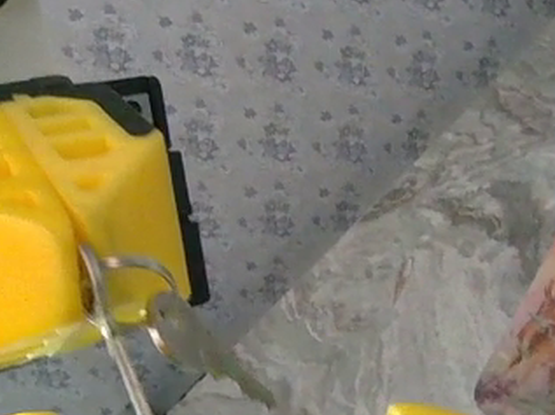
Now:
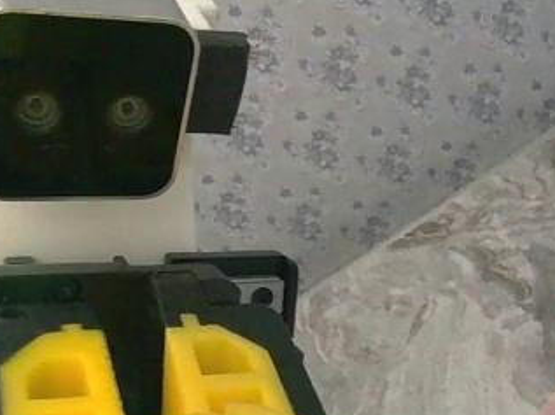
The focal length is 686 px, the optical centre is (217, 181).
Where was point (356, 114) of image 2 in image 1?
[302, 102]
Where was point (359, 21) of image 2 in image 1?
[286, 12]
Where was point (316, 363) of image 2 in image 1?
[310, 345]
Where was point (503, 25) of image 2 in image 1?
out of view
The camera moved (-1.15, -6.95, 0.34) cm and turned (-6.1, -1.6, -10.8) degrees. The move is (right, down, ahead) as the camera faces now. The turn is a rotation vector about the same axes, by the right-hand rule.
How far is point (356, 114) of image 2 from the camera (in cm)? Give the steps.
Match in image 1: (302, 102)
Lens distortion: small
Corrected for the turn = (302, 102) rotated by (6.1, 1.6, 10.8) degrees = (344, 46)
Shift in y = 46 - 114 = -68 px
Pixels from centre = 46 - 181 = -135 px
Depth = (focal length × move down - pixels from centre × move ahead) / shift = (686 × (-6.95) - (-135) × 0.34) / (-68) = (-4767.7 - (-45.9)) / (-68) = -4721.8 / (-68) = 69.4 cm
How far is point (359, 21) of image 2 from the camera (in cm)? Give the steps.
Match in image 1: (286, 12)
Lens distortion: small
Corrected for the turn = (286, 12) rotated by (6.1, 1.6, 10.8) degrees = (346, -50)
Shift in y = -50 - 21 = -71 px
Pixels from centre = -50 - 181 = -231 px
Depth = (focal length × move down - pixels from centre × move ahead) / shift = (686 × (-6.95) - (-231) × 0.34) / (-71) = (-4767.7 - (-78.54)) / (-71) = -4689.16 / (-71) = 66.0 cm
